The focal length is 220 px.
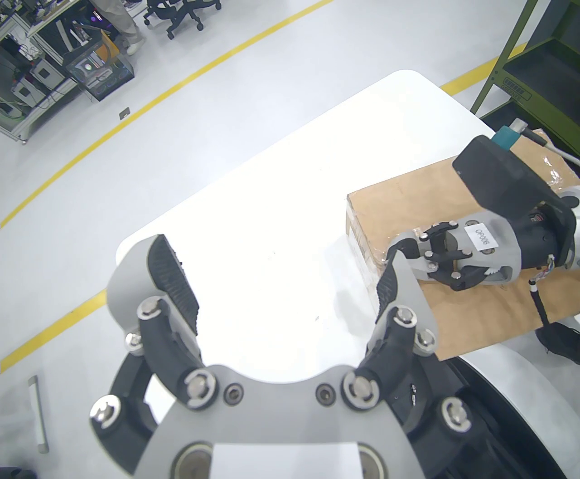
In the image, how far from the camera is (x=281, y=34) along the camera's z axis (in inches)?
66.35

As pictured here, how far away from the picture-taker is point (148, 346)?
0.07 meters

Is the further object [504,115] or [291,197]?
[504,115]

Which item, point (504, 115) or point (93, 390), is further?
point (93, 390)

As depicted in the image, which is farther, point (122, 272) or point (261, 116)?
point (261, 116)

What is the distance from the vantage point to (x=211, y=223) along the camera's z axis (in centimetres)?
57.2

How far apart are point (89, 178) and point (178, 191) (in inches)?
38.42

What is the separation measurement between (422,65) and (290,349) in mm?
1818

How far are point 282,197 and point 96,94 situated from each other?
107.72 inches

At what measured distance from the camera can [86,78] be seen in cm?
189.1

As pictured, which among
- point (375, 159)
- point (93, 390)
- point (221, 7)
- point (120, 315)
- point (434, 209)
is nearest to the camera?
point (120, 315)

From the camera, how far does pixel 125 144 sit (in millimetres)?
1729

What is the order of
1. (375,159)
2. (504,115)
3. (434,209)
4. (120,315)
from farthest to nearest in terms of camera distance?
(504,115) → (375,159) → (434,209) → (120,315)

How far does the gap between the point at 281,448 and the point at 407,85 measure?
2.491ft

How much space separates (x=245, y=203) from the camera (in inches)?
22.25

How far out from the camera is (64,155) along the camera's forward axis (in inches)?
75.86

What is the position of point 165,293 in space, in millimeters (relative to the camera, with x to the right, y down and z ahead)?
(-51, 23, 93)

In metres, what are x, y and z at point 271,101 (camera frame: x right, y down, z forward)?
(-0.077, -0.972, 1.479)

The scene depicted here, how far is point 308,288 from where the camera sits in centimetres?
46.3

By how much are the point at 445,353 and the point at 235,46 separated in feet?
8.00

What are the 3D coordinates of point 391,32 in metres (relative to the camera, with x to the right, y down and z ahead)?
(0.782, -1.498, 1.430)

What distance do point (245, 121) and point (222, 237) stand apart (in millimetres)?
1245

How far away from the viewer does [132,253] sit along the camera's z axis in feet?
0.31
